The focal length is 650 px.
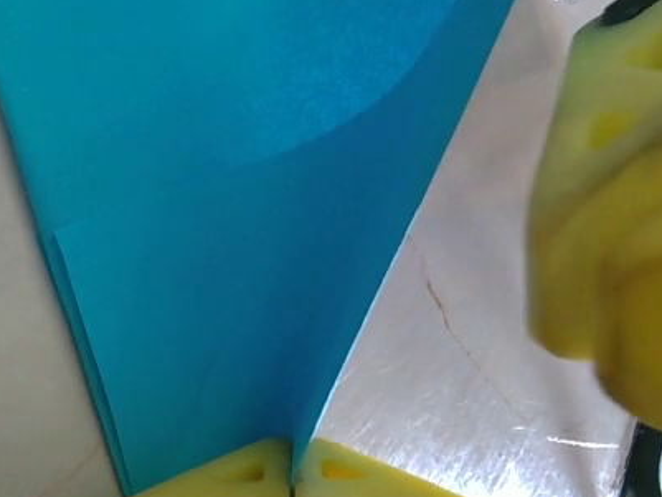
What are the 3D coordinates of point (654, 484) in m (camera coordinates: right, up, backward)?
(0.126, -0.092, -0.265)

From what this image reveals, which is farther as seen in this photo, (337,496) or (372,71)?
(372,71)

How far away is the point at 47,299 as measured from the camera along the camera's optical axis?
7.6cm

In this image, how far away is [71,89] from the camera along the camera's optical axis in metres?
0.08

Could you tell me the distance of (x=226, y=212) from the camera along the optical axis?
0.09 m

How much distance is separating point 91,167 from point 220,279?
0.02 meters

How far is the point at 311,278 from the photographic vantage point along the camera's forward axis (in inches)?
3.92

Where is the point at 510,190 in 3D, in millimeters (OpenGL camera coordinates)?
(52, 17, -193)

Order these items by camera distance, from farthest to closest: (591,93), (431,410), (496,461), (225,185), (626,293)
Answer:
(496,461)
(431,410)
(225,185)
(591,93)
(626,293)

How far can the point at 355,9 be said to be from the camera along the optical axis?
0.10m

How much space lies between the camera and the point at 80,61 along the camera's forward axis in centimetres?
7.8

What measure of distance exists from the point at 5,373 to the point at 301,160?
0.05 metres

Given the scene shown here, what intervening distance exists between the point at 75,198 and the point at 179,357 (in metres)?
0.03

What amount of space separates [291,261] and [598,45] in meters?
0.05

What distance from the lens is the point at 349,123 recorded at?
10.4 centimetres

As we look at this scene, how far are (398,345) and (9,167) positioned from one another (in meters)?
0.09

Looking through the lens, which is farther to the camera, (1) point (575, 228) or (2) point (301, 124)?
(2) point (301, 124)

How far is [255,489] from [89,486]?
0.02m

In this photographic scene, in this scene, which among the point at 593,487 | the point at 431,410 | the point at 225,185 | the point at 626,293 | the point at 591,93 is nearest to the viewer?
the point at 626,293

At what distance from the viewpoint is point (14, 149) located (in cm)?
7.4

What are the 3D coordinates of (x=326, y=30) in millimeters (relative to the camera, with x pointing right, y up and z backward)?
(-1, 35, -103)

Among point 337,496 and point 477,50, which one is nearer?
point 337,496

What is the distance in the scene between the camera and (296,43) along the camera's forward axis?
0.330 feet
